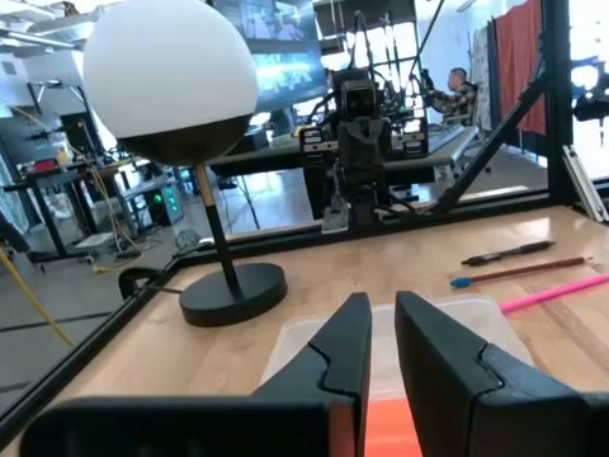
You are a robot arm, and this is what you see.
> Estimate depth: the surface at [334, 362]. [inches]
The depth is 3 in.
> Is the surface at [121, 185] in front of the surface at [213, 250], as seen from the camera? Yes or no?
No
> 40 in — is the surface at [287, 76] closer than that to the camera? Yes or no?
No
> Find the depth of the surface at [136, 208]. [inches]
Estimated at 183 in.
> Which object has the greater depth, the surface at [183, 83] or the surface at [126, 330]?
That would be the surface at [126, 330].
